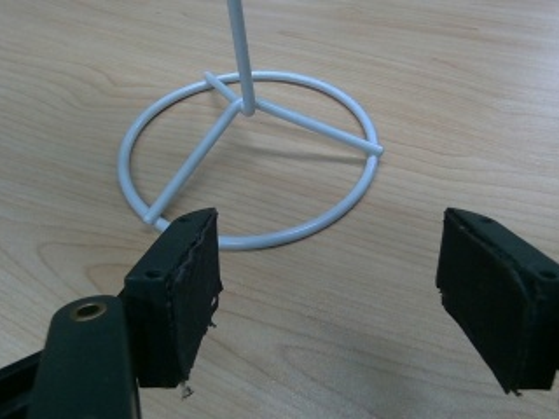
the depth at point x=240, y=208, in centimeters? Around 18 cm.
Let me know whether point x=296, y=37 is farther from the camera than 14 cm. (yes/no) Yes.
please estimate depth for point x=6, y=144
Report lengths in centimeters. Around 22 cm.
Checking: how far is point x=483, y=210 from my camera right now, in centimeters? I'd say 17 cm.
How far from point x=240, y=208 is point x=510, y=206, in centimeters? It's about 13 cm.
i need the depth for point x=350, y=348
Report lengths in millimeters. It's 134 mm away.
